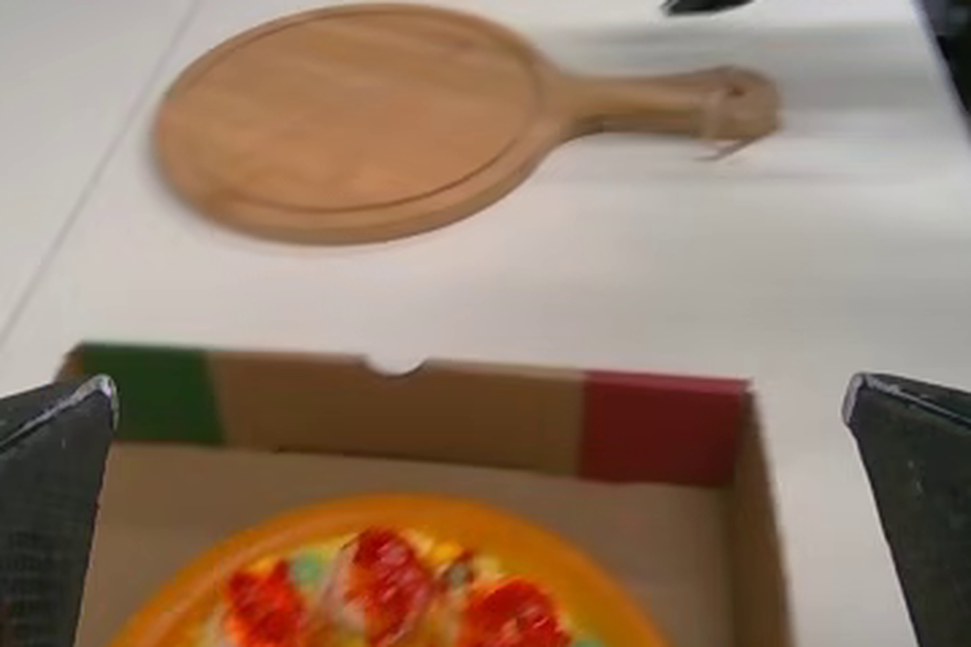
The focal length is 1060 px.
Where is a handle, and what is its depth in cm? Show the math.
Position in the image: (726, 104)
Endpoints: (566, 104), (777, 104)
Size in the image = 777 − 566 = 211 px
True size ≈ 9.4 cm
Distance from the camera = focal length × true size ÷ size in the image = 1060 × 9.4 ÷ 211 = 47.2 cm
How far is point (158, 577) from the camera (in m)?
0.335
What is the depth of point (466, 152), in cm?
47.0
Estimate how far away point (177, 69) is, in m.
0.572
